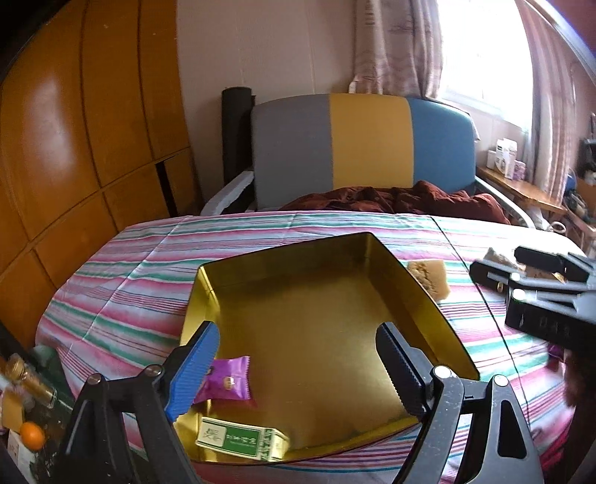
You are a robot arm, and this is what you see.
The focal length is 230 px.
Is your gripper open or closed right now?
Your gripper is open, with its two jaws spread well apart.
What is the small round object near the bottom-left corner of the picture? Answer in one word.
Orange
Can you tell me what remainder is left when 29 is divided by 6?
The remainder is 5, because 6 times 4 is 24 and 29 minus 24 is 5.
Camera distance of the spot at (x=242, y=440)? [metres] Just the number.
0.14
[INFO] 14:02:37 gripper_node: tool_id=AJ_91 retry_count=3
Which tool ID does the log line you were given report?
The tool ID is AJ_91.
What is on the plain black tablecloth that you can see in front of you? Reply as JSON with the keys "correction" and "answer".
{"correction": "The tablecloth is not plain black; it has multicoloured stripes.", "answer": "A gold tray holding a purple packet and a green and white box"}
